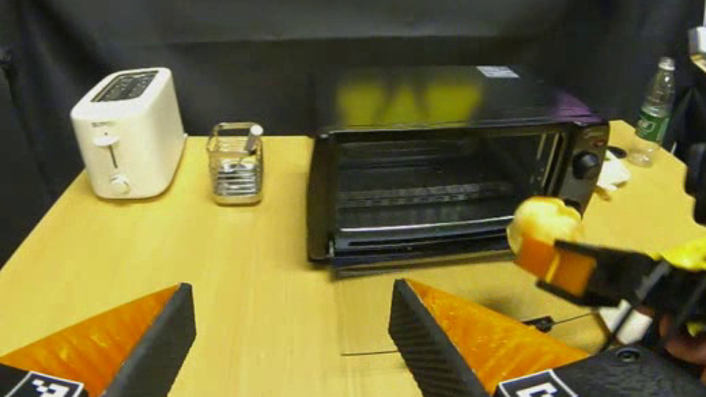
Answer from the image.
is the light wooden table at (250, 369) closer than 71cm to the camera
(Y/N)
Y
Would the black cloth wall at (305, 16) be more than 200cm from the camera in this shot? (Y/N)
N
Estimate the camera's range to the spot at pixel (344, 61). (in cm)
82.9
The spot at pixel (419, 241): more than 30cm from the lens or not? (Y/N)
Y
